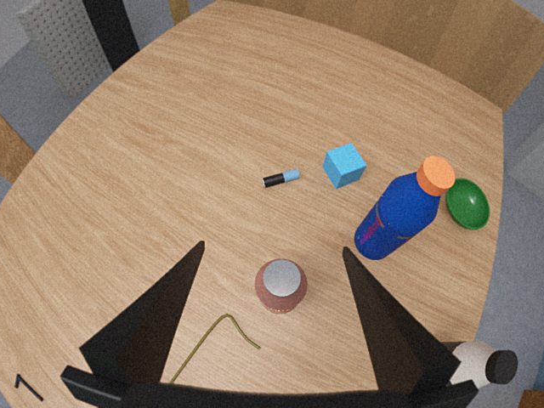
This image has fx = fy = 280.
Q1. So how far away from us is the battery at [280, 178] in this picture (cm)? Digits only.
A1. 36.5

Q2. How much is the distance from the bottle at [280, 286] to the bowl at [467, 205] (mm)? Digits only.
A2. 334

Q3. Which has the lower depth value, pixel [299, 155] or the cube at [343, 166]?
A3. cube at [343, 166]

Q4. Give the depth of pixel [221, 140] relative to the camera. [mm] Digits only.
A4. 410

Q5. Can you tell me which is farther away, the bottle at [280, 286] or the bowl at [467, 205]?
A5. bowl

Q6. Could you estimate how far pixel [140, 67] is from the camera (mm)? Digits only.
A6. 504

